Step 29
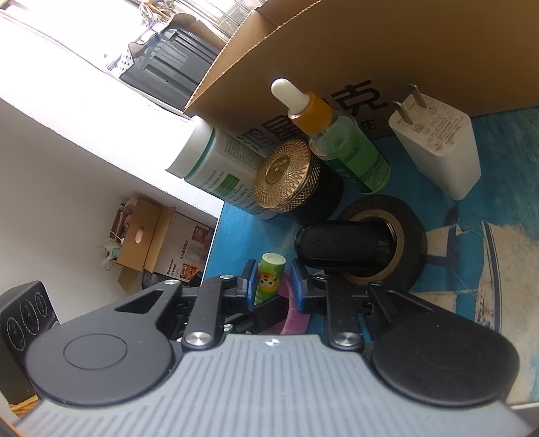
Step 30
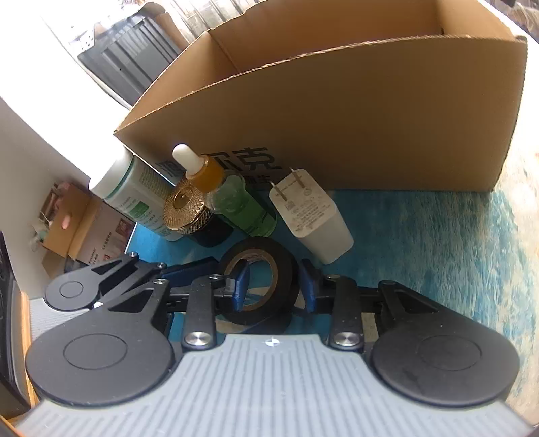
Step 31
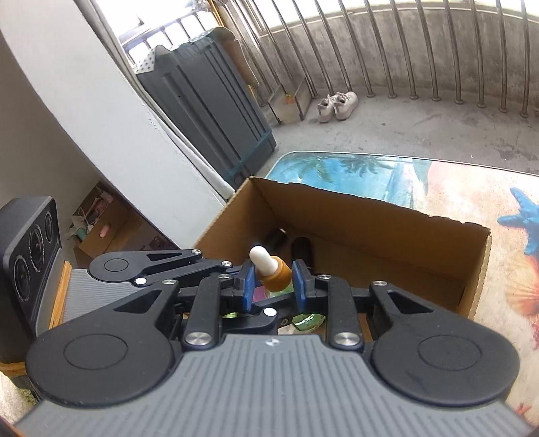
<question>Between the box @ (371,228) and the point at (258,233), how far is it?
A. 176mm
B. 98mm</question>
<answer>A.</answer>
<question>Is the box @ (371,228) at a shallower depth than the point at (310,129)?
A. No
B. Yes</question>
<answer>B.</answer>
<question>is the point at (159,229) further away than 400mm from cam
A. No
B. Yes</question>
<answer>B.</answer>
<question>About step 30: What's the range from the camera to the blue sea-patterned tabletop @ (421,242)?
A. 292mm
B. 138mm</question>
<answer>B.</answer>
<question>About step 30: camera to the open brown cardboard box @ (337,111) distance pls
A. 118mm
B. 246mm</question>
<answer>A.</answer>
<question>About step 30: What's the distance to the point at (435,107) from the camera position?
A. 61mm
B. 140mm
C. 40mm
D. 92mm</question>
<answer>D.</answer>
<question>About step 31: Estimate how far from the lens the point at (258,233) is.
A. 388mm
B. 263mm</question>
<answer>A.</answer>
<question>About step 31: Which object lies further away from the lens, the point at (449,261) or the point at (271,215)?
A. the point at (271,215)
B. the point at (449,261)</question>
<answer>A.</answer>
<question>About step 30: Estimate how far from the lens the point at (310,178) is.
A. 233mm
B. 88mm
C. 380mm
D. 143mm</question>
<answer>D.</answer>
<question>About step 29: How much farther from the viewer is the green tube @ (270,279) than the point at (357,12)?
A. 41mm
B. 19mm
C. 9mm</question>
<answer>A.</answer>
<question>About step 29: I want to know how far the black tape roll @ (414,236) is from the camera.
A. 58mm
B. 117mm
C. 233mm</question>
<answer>B.</answer>
